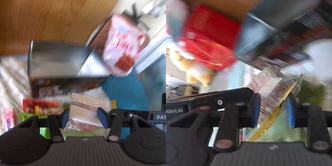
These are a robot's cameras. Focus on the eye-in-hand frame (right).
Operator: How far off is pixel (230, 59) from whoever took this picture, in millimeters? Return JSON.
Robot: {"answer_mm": 489}
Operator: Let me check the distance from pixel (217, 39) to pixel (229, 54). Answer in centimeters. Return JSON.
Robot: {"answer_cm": 6.7}
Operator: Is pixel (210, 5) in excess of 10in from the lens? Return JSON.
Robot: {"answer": true}
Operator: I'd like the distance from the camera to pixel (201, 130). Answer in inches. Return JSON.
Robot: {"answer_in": 2.9}
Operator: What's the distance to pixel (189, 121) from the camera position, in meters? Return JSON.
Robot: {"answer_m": 0.082}
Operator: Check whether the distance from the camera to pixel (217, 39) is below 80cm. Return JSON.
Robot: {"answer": true}
